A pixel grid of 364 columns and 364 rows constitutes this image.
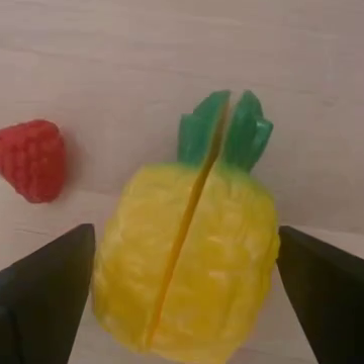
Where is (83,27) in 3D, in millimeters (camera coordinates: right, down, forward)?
(-36, -56, 117)

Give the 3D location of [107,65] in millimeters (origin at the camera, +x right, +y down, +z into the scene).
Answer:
(-27, -42, 117)

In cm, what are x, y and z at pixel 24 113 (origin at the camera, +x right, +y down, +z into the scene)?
(-5.8, -2.5, 11.7)

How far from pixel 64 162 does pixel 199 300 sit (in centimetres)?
6.5

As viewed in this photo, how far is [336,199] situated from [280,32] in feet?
0.202

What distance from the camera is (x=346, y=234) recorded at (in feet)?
0.386

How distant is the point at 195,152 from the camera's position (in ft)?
0.304

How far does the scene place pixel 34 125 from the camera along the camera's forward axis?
100mm

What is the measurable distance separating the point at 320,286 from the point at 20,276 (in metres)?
0.073

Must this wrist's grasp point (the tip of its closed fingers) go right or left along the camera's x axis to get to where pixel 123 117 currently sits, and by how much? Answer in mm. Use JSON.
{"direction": "left", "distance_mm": 24}

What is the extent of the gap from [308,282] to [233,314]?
0.025 metres

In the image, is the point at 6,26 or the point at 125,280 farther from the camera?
the point at 6,26

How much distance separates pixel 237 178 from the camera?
0.089m

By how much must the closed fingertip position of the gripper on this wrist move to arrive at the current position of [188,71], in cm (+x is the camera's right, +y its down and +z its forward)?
(-0.1, -5.7, 0.7)

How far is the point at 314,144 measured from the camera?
0.385ft

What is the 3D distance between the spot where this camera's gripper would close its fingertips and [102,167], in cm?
4.0

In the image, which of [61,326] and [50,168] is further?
[50,168]

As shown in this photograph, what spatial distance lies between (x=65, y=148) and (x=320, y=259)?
9.0 centimetres

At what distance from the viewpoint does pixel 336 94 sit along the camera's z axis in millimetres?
117

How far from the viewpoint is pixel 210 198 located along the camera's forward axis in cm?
8.4

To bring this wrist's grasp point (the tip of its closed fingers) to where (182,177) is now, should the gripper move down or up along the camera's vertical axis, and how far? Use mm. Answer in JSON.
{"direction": "up", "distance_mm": 19}

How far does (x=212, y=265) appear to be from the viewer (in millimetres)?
81

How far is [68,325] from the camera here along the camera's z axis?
3.14 inches

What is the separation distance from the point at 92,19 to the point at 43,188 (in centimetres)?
6.3

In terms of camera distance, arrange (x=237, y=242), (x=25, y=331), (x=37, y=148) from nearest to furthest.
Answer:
(x=25, y=331) < (x=237, y=242) < (x=37, y=148)

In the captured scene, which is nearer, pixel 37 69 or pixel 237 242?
pixel 237 242

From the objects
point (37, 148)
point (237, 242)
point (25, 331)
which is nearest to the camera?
point (25, 331)
